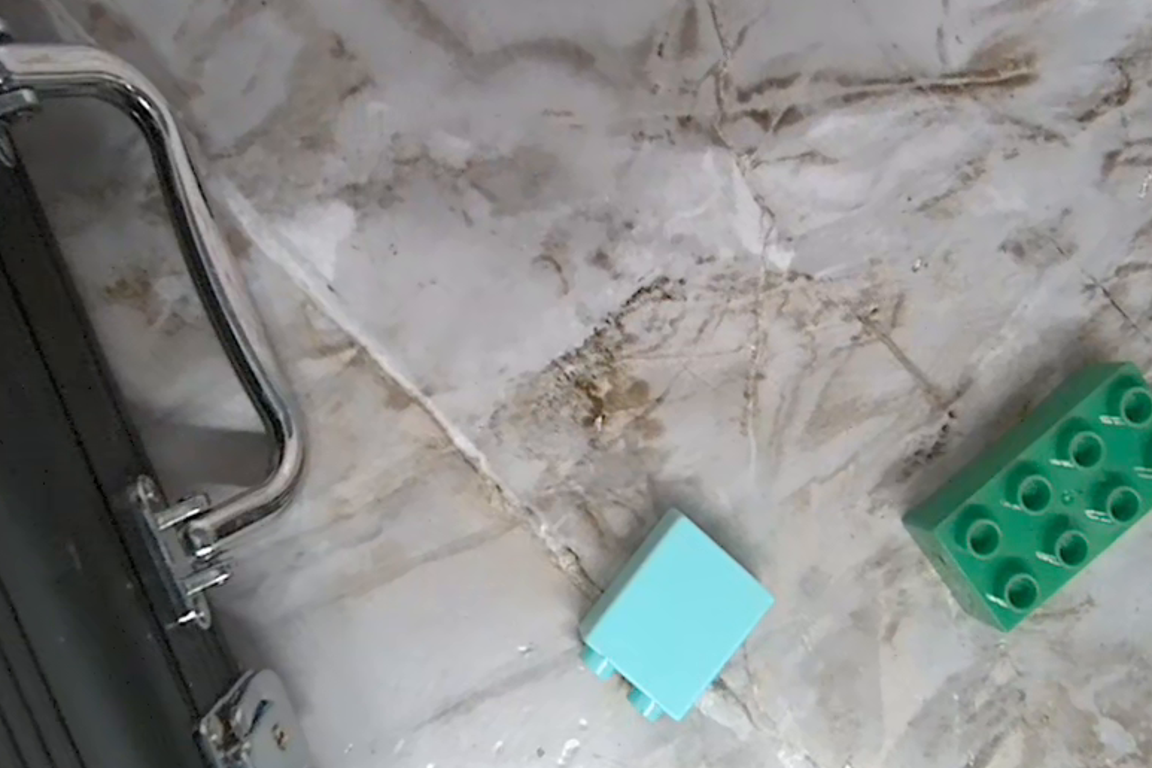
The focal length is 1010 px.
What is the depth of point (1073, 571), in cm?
24.9
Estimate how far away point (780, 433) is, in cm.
26.3
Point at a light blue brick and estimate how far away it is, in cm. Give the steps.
Position in the image: (684, 601)
Edges: (625, 679), (725, 553)
Size in the image = √((725 - 625)² + (679 - 553)²) = 161 px
Physical size ≈ 3.8 cm
Depth = focal length · physical size / size in the image = 1010 · 3.8 / 161 = 23.8 cm
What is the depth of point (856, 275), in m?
0.262
